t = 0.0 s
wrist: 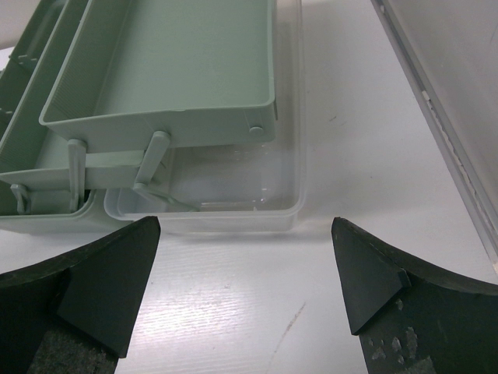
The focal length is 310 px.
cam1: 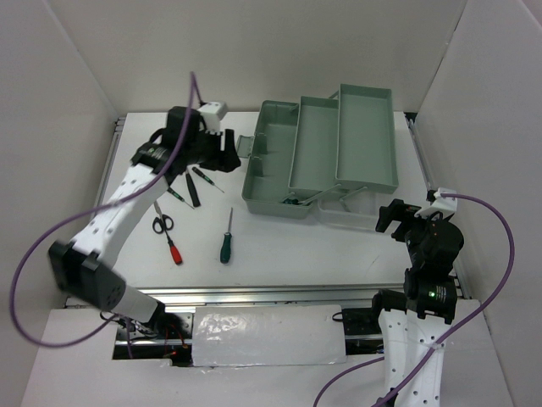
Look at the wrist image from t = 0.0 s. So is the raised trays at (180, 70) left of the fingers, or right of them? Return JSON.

{"estimate": "left"}

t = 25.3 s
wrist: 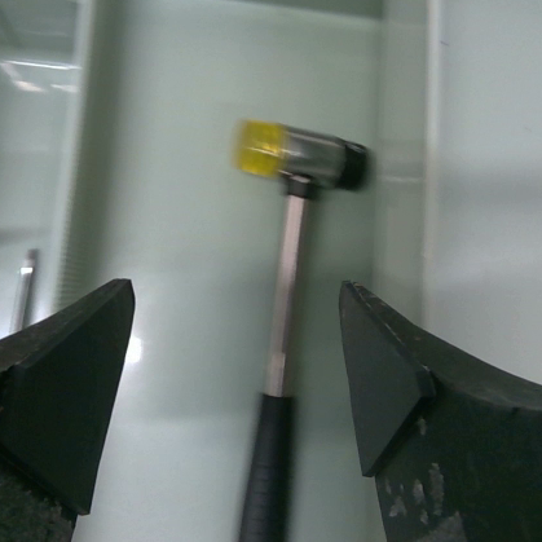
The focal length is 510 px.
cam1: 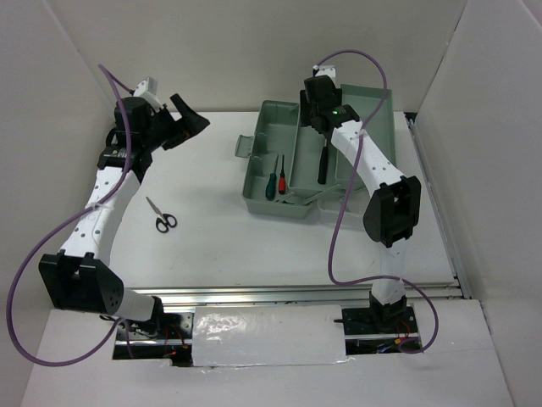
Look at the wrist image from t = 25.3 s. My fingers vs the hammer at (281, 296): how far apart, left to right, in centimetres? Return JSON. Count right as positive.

{"right_cm": 1.8}

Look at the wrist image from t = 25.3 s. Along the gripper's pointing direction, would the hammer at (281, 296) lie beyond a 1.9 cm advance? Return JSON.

{"estimate": true}

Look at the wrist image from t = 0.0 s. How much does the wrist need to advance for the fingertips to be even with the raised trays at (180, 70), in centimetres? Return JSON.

{"estimate_cm": 17.4}

